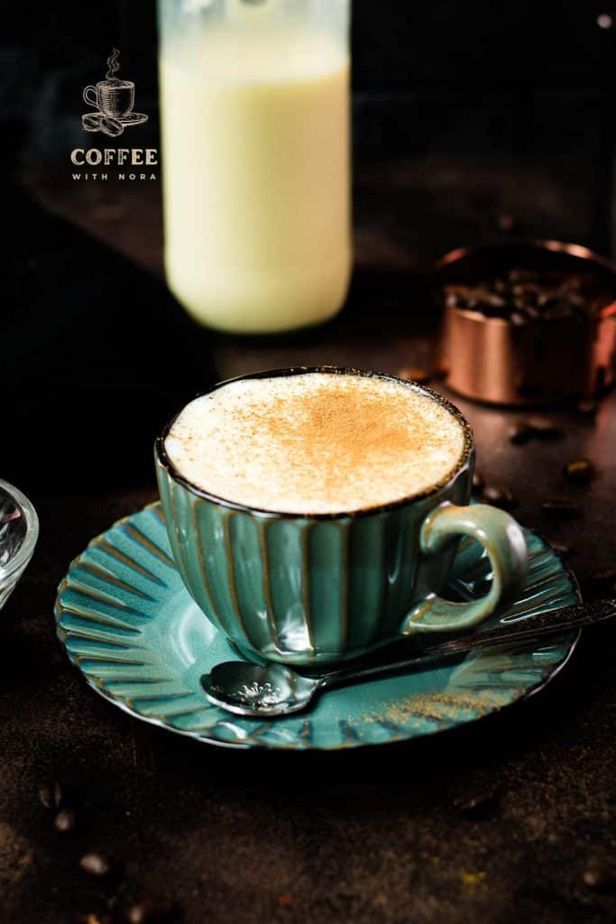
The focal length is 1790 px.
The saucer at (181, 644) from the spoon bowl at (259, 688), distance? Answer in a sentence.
They're about 1.5 inches apart.
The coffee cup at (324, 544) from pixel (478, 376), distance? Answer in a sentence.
They're about 10.2 inches apart.
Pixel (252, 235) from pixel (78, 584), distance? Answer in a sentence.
They're about 9.5 inches apart.
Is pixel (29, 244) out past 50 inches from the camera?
nope
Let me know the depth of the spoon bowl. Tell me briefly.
Somewhere near 20.6 inches.
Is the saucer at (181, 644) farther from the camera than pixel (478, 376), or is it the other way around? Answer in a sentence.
Pixel (478, 376) is more distant.
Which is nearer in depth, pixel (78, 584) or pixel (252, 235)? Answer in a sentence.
Pixel (78, 584) is closer.
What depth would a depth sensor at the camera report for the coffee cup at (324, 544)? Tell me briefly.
Estimated at 19.8 inches.
